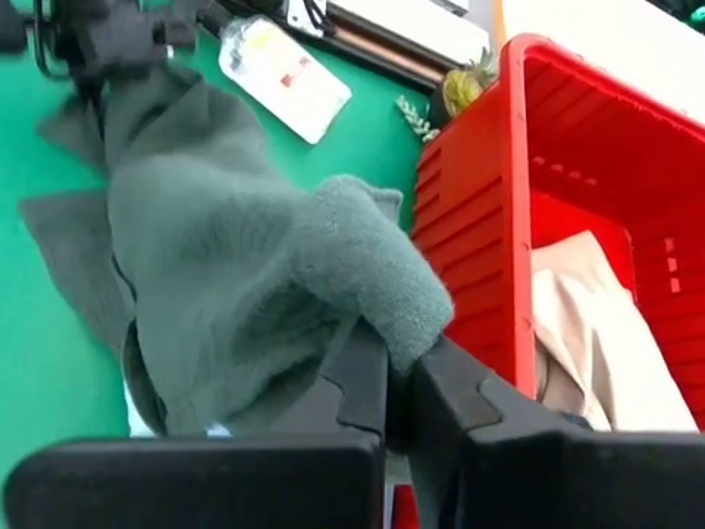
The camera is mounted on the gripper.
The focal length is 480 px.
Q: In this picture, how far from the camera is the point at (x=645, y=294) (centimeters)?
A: The depth is 71.1 centimeters.
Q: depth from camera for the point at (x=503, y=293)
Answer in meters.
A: I'd say 0.384 meters.
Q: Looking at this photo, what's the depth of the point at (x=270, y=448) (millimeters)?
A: Depth: 35 millimeters.
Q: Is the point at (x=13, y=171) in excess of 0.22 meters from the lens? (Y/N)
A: Y
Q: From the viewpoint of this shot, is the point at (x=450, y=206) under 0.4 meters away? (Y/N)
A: N
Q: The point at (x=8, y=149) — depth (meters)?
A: It's roughly 0.423 meters from the lens.
